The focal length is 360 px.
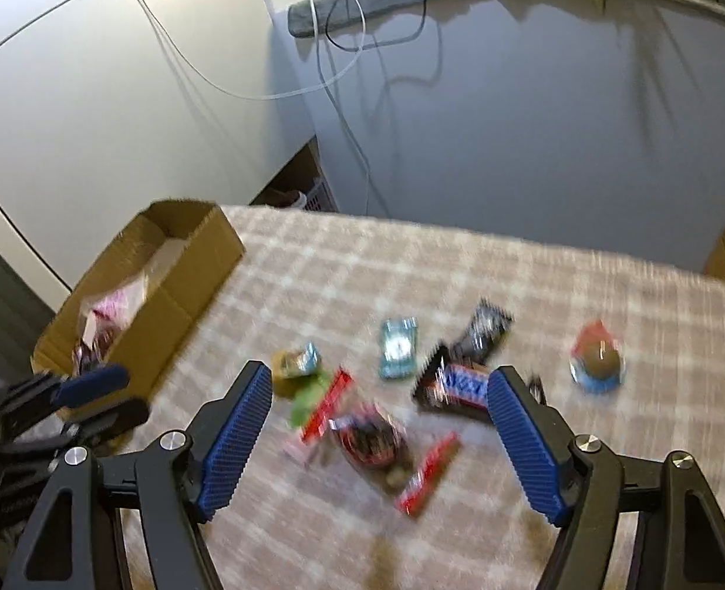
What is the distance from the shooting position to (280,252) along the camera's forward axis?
0.358m

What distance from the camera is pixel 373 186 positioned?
0.879 meters

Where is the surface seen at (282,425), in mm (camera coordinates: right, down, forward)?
(-57, 94, 244)

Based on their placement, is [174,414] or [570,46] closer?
[174,414]

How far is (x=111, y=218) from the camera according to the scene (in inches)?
17.41

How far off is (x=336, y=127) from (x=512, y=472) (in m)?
0.788

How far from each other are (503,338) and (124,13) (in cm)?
65.4

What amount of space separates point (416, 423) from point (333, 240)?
197mm

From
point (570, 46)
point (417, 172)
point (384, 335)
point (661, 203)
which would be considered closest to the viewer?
point (384, 335)

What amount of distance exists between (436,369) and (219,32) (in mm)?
668

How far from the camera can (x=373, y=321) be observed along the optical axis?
0.278 meters

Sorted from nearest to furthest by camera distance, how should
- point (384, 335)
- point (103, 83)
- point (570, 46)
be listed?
point (384, 335), point (103, 83), point (570, 46)

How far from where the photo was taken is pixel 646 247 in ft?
2.019

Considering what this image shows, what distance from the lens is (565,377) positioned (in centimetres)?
20.6

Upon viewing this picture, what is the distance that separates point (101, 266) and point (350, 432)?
0.375m

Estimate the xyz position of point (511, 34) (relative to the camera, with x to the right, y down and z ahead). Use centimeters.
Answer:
(24.2, -42.5, 44.3)

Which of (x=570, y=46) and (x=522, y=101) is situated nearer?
(x=570, y=46)

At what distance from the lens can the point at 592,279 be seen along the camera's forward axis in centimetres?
24.0

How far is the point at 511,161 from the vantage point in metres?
0.643

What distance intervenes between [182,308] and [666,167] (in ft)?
2.581

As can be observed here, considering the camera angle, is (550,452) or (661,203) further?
(661,203)

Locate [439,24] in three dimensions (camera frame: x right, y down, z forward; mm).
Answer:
(130, -463, 484)

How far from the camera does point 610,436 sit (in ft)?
0.564
